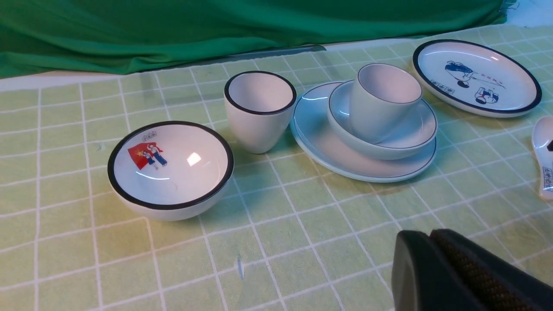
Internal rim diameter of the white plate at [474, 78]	6.9 inches
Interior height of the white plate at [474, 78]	0.7 inches
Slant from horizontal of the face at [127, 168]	62°
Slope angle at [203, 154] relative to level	60°
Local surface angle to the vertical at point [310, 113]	71°
